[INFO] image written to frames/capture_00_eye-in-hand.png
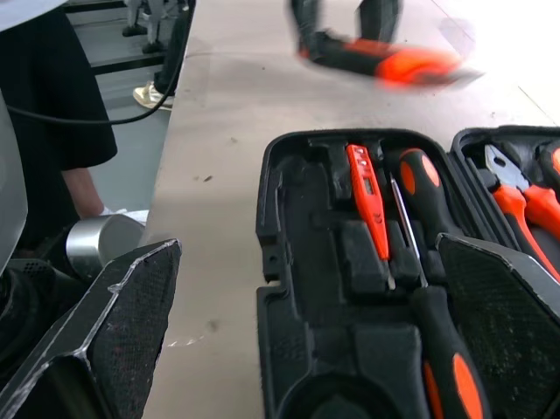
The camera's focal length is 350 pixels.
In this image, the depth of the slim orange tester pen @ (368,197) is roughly 0.236 metres.
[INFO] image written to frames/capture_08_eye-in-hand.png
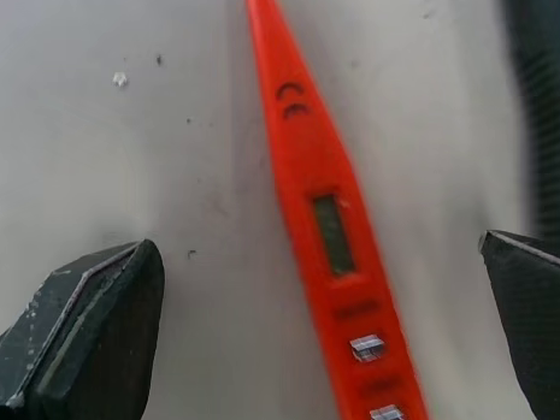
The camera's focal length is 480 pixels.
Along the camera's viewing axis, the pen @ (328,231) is 0.097 metres out.
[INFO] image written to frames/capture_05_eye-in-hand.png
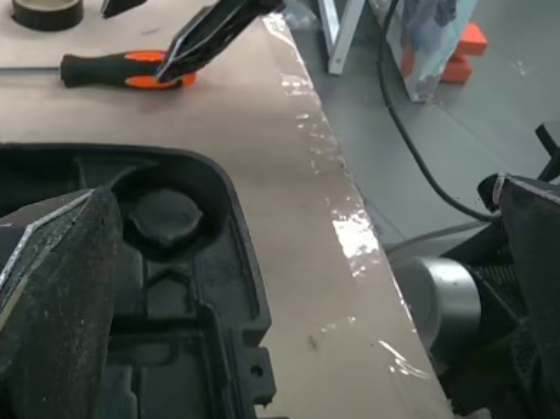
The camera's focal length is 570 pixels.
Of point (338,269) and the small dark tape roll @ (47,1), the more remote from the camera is the small dark tape roll @ (47,1).
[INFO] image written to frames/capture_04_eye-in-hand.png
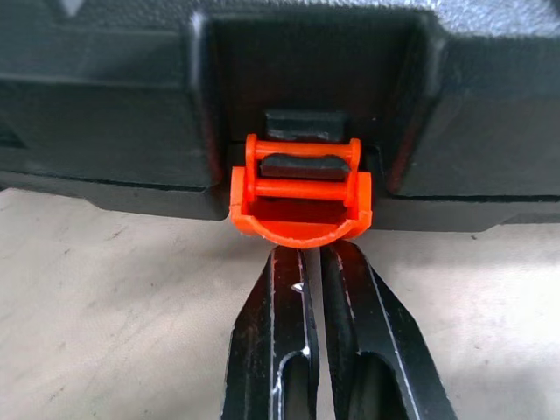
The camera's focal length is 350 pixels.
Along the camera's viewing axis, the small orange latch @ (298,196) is 0.071 metres out.
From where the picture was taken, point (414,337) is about 0.062 metres away.
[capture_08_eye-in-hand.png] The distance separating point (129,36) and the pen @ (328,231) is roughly 0.059 metres.
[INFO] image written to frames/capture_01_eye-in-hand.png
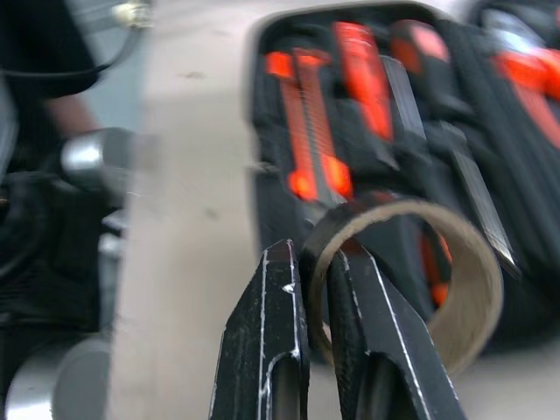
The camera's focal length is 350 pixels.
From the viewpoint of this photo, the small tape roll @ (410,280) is 0.154 metres away.
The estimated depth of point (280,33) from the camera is 0.251 metres.
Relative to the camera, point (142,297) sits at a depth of 0.184 metres.
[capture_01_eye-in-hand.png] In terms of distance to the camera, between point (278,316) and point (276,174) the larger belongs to point (276,174).
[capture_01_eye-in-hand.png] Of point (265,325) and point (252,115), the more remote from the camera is point (252,115).
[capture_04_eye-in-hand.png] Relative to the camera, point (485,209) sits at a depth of 0.076 metres.
